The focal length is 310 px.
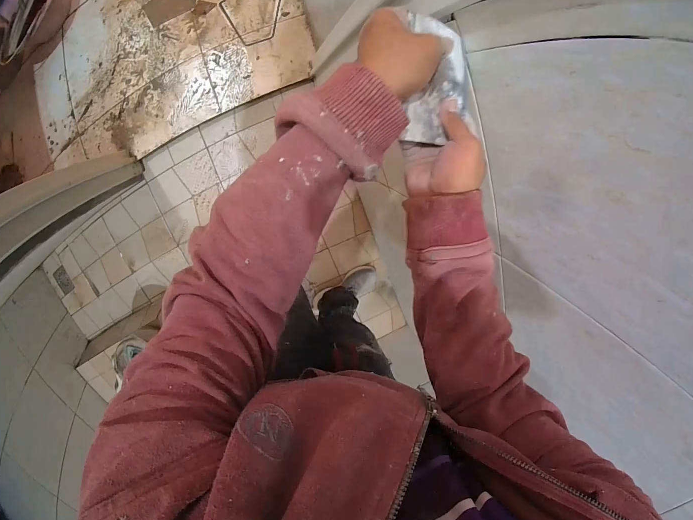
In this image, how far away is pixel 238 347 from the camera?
0.624ft

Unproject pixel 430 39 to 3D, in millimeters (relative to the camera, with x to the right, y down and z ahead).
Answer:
(55, -166, 181)

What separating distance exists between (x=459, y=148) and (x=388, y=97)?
7.8 cm

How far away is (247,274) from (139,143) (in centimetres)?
88.6

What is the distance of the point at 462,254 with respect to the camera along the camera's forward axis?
0.785ft

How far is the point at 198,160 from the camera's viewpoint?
88.9 cm

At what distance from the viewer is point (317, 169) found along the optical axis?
0.655ft

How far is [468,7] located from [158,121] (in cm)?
90.7

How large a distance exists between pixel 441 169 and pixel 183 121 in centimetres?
86.3

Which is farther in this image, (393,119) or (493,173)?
(493,173)

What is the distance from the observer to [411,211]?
0.254 meters

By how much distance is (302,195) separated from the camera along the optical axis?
206mm

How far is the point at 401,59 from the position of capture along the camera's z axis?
183 millimetres

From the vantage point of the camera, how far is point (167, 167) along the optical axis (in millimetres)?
868

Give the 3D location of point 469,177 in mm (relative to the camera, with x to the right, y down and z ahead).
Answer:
(100, -68, 232)

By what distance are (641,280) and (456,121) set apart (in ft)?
0.670

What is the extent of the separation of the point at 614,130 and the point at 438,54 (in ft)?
0.461

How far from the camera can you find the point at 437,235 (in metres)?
0.242

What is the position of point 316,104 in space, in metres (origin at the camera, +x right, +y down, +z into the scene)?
(-0.024, -0.104, 0.188)
